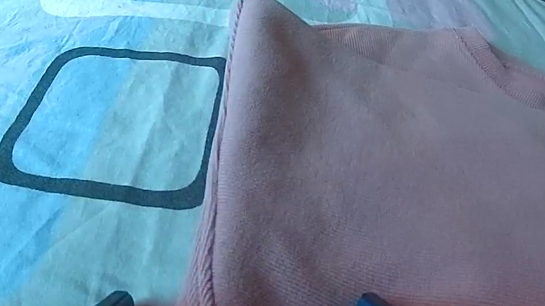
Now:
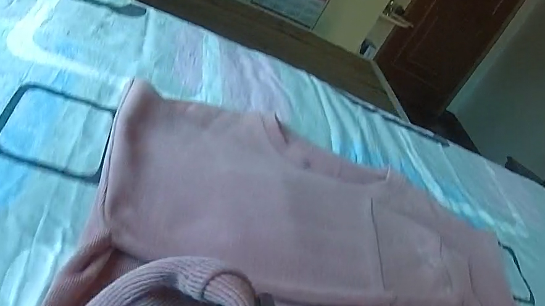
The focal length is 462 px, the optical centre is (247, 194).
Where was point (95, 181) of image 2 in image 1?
[194, 198]
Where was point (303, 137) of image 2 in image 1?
[521, 61]
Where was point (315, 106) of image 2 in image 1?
[516, 15]
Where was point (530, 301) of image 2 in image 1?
out of view
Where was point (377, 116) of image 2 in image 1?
out of view
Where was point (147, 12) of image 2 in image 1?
out of view
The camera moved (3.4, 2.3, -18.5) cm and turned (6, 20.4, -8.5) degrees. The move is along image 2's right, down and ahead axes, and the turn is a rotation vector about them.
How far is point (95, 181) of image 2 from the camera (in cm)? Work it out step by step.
Match in image 1: (194, 198)
Lens distortion: too large to triangulate
Depth ≈ 35.1 cm
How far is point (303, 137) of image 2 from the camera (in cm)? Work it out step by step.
Match in image 1: (521, 61)
Lens distortion: too large to triangulate
Depth ≈ 53.8 cm
